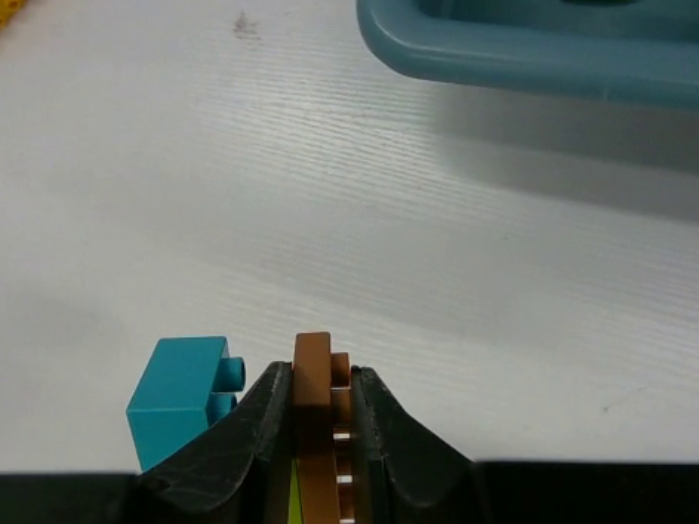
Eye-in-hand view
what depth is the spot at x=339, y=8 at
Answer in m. 0.314
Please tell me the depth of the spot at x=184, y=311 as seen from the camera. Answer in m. 0.330
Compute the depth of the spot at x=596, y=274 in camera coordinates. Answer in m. 0.271
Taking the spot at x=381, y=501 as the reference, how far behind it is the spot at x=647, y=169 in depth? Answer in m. 0.205
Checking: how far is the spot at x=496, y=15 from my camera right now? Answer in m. 0.281
